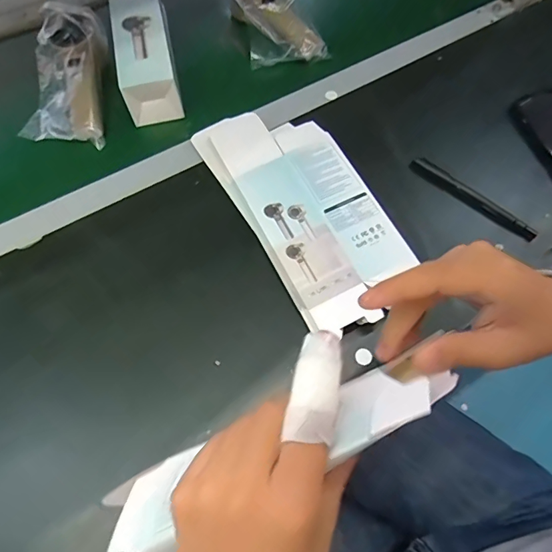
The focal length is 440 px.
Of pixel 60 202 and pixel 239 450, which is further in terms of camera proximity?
pixel 60 202

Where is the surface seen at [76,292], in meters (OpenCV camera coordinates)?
(-0.200, 0.016, 0.453)

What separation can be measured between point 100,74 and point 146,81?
10.0cm

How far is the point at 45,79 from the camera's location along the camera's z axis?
0.545m

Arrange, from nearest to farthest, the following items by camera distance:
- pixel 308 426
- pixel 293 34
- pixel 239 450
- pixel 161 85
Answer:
pixel 308 426
pixel 239 450
pixel 161 85
pixel 293 34

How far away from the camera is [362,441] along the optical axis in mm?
186

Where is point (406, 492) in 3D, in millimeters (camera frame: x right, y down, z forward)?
(130, 214, 442)

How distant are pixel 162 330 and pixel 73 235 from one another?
0.134 metres

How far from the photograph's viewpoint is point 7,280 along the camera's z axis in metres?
0.443

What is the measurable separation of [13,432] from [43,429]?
0.024 metres

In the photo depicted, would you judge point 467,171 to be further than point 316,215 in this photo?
Yes

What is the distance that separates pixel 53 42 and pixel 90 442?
454 millimetres

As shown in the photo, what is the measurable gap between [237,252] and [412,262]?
0.562 ft

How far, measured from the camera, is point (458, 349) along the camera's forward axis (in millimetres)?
230

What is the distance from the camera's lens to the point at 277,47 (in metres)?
0.572

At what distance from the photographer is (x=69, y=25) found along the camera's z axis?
528 mm

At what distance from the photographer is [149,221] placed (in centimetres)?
46.3

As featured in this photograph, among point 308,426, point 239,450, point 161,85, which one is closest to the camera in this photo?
point 308,426

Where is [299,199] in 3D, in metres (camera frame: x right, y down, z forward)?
(0.024, -0.077, 0.444)

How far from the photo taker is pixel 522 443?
61.0cm

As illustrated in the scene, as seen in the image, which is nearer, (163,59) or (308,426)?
(308,426)

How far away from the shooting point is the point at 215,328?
1.504 ft
